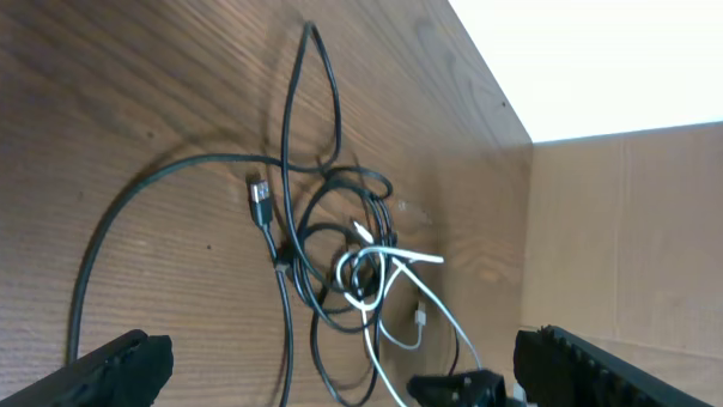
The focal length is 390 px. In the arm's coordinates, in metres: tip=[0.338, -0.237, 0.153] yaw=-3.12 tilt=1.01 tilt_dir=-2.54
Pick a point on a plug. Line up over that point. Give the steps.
Plug: pixel (257, 186)
Spot straight below the gripper: (82, 285)
Offset right in the image ≈ 0.102 m
Offset up in the image ≈ 0.058 m
Image right, in the arm's axes = (cos(yaw), sin(yaw)) = (cos(-3.12), sin(-3.12)) = (-1.000, -0.022)
Image up, in the arm's axes = (-sin(yaw), cos(yaw)) = (0.022, -1.000)
Move = offset right × image right + offset up × image up = 0.102 × (-1.000, -0.022) + 0.058 × (0.022, -1.000) = (-0.101, -0.060) m
Goal = tip + move = (0.338, -0.237) + (-0.101, -0.060) = (0.237, -0.297) m
Distance to move = √((-0.101)² + (-0.060)²) = 0.117 m
Lined up to begin with (within 0.02 m)? 0.117 ≥ 0.02, so no
